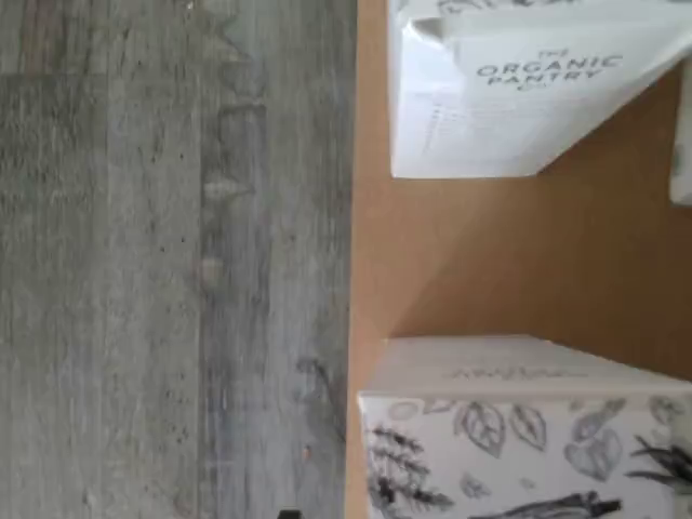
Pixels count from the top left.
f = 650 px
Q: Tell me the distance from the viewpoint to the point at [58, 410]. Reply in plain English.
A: Roughly 38.2 cm from the viewpoint.
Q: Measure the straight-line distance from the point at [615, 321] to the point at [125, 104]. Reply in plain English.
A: roughly 29.3 cm
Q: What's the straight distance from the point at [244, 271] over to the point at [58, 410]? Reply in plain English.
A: My estimate is 13.4 cm.
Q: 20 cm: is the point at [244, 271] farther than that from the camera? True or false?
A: true
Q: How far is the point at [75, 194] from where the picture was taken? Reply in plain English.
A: It's 38.3 cm away.
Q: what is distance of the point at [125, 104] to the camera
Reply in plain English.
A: 38.3 cm.
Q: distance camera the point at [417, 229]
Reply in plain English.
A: Looks like 30.7 cm.
